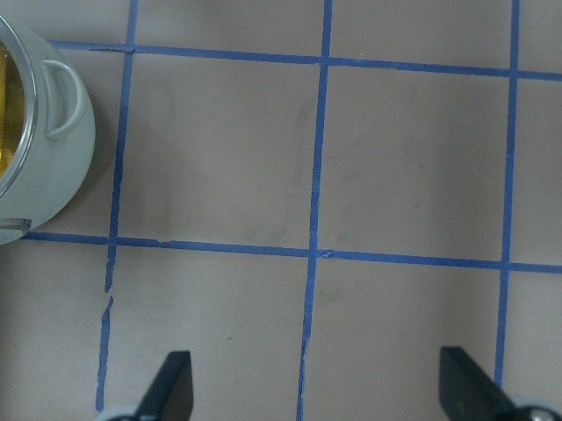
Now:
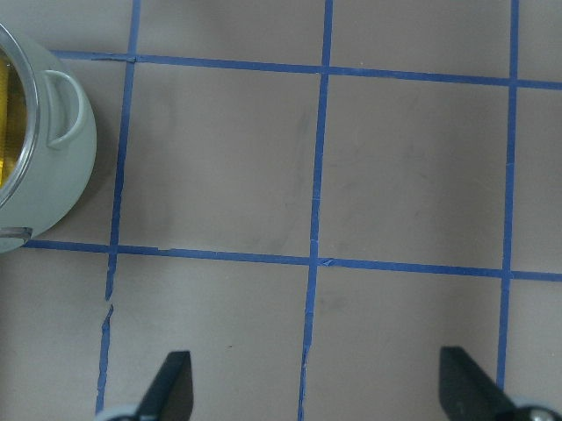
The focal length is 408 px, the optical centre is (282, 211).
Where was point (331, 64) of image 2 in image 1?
[331, 55]
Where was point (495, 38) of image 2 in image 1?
[496, 29]
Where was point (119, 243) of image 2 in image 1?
[119, 235]
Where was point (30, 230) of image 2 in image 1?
[29, 221]
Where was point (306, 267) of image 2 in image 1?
[306, 259]
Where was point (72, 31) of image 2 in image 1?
[70, 21]
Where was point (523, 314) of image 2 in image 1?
[522, 306]
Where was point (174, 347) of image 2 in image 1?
[173, 341]
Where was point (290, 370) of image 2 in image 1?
[289, 361]
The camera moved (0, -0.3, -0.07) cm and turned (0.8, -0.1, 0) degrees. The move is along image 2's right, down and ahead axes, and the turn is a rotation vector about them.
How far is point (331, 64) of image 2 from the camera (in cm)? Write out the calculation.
Match in image 1: (331, 55)
Lens distortion: small
Without the rotation = (331, 55) rotated by (-0.8, 0.1, 0) degrees = (331, 61)
Shift in y = 61 - 64 = -3 px, too small to triangulate
Depth ~ 50.4 cm
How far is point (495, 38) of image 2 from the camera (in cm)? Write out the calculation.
Match in image 1: (496, 29)
Lens distortion: small
Without the rotation = (496, 29) rotated by (-0.8, 0.1, 0) degrees = (496, 36)
Shift in y = 36 - 38 = -2 px, too small to triangulate
Depth ~ 50.6 cm
